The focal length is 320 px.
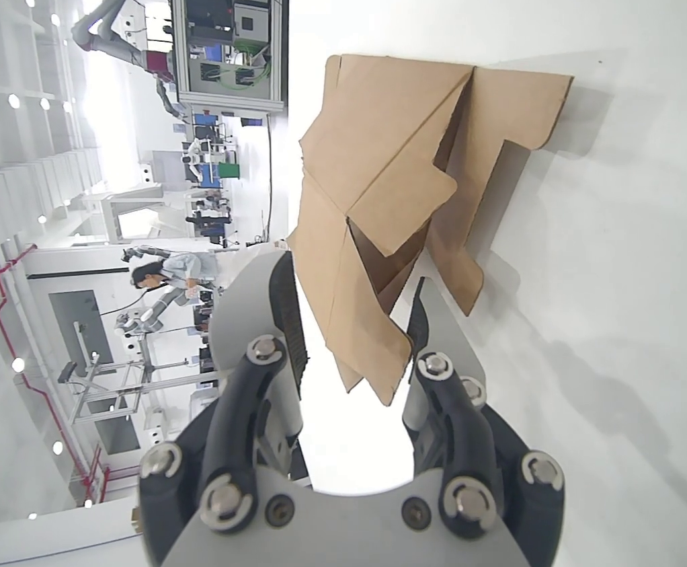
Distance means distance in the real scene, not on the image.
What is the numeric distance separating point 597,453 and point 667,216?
0.075 meters

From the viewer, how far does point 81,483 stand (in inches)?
245.92

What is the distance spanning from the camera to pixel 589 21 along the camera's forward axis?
0.087 m

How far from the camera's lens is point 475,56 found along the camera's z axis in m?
0.131

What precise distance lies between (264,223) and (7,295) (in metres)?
5.508

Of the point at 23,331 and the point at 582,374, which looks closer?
the point at 582,374

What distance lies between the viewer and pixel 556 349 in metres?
0.109

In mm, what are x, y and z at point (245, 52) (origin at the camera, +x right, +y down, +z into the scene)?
(-829, -1937, 2652)

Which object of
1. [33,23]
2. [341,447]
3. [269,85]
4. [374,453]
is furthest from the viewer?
[33,23]

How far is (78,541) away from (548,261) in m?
6.237

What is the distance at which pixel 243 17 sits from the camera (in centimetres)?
240.1

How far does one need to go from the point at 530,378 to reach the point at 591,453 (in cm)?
3.0

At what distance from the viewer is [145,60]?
2.521 m

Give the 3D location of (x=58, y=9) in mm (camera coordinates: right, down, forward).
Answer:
(-5241, -5030, 5381)

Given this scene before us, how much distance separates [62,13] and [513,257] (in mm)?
8990

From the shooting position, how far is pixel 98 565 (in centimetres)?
370.1

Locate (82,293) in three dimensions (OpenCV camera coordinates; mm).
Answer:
(-5348, 203, 6423)

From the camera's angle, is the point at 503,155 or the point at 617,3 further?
the point at 503,155

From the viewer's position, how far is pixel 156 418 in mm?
6260

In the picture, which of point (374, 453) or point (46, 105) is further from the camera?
point (46, 105)

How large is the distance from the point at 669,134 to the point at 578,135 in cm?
2.5

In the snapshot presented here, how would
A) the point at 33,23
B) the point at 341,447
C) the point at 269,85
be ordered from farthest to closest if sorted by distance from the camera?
the point at 33,23
the point at 269,85
the point at 341,447

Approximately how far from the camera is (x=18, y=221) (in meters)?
5.598
